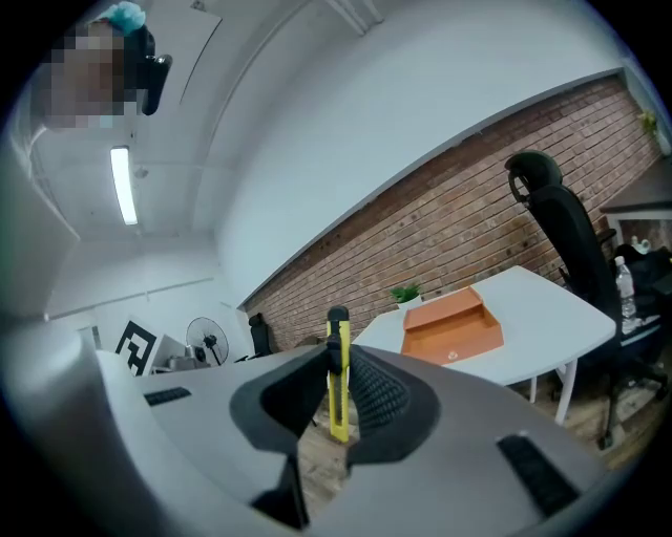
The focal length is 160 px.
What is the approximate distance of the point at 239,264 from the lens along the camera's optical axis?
6.961 ft

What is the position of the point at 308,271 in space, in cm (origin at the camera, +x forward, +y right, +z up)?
(147.2, -28.2, -2.6)

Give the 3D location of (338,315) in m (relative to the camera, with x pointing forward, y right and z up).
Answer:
(0.121, 0.000, -0.037)

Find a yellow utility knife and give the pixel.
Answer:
(339, 372)

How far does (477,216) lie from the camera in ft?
2.200

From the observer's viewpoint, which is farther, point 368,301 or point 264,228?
point 264,228

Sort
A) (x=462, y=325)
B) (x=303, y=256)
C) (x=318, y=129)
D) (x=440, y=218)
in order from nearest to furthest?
(x=462, y=325), (x=440, y=218), (x=318, y=129), (x=303, y=256)

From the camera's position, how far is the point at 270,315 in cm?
209.4

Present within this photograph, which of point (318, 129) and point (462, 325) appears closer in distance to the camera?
point (462, 325)

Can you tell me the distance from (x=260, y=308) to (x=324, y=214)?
187.7 centimetres

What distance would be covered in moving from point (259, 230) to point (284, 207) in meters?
0.504

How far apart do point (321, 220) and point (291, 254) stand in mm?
450

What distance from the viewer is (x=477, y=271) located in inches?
28.03

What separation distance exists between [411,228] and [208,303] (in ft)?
10.616

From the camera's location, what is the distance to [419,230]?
2.849ft

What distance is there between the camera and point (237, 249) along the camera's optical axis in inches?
82.28

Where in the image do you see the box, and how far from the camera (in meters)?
(449, 324), 0.398 meters

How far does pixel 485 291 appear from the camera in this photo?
50.5cm

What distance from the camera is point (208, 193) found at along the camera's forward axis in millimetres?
1975
